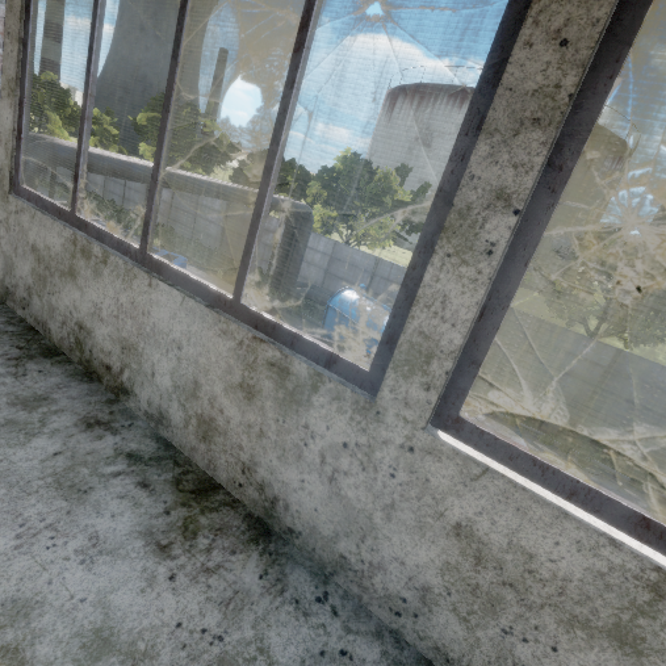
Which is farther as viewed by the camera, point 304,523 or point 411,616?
point 304,523

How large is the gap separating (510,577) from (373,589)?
542 millimetres

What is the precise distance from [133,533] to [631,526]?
171 cm

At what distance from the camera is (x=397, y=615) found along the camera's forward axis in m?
1.63

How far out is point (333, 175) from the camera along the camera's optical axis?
2560 cm

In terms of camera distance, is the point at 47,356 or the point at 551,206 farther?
the point at 47,356

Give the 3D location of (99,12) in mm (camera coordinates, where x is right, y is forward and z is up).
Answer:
(-1249, 2170, 1706)

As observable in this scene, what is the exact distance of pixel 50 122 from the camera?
34823 millimetres

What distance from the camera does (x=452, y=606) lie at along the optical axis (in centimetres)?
151

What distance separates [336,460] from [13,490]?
1314mm

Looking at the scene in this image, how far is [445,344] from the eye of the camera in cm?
142

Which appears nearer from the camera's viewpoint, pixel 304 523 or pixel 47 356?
pixel 304 523

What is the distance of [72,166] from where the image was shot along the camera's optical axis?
10.0 metres

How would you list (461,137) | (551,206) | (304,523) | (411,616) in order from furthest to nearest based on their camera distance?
(304,523) > (411,616) > (461,137) > (551,206)

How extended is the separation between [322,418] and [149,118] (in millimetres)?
35731

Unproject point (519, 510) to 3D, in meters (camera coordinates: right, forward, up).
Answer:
(0.58, 1.36, -0.56)

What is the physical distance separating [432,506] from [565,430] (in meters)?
19.4

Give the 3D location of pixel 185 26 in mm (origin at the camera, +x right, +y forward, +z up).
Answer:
(-675, 1881, 1397)

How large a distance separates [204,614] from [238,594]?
0.15 m

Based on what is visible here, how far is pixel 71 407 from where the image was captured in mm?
2212

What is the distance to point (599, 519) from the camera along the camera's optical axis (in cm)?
128

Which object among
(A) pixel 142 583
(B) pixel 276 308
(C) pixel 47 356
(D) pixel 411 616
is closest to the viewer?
(A) pixel 142 583

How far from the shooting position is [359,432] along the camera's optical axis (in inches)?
63.9
